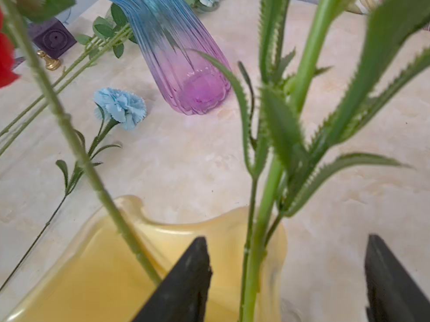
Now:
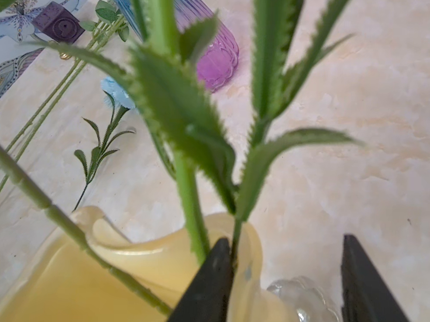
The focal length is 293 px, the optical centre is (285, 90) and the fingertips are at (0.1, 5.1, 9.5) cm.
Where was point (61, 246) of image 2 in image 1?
[101, 227]
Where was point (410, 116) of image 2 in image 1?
[386, 147]
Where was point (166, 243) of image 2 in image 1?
[205, 226]
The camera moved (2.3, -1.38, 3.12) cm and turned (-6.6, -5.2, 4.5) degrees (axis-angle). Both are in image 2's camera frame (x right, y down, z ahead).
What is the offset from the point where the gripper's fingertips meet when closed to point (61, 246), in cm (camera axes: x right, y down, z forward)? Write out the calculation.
Match in image 1: (101, 227)
Lens distortion: small
Corrected for the turn = (101, 227) rotated by (6.6, 5.2, -4.5) degrees = (152, 194)
Disparity in x = 152 - 61 = 91 px
Pixels from centre = 152 - 285 = -133 px
Depth = (focal length × move right - pixels from centre × move ahead) / disparity = (293 × 2.3 - (-133) × 3.12) / 91 = (673.9 - (-414.96)) / 91 = 1088.86 / 91 = 12.0 cm
Right of the camera ≈ -9.2 cm
Down from the camera ≈ 6.0 cm
From the fingertips = (right, down, depth) - fingertips = (-9.2, 6.0, 12.0) - (0.1, 5.1, 9.5) = (-9.3, 0.9, 2.5) cm
Between the fingers? no
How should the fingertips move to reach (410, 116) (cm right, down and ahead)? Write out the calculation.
Match in image 1: (386, 147)
Lens distortion: small, but non-square pixels can throw off triangulation
Depth ≈ 32.4 cm
Right of the camera ≈ 13.9 cm
Down from the camera ≈ 2.7 cm
From the fingertips = (right, down, depth) - fingertips = (13.9, 2.7, 32.4) - (0.1, 5.1, 9.5) = (13.8, -2.4, 22.9) cm
Between the fingers? no
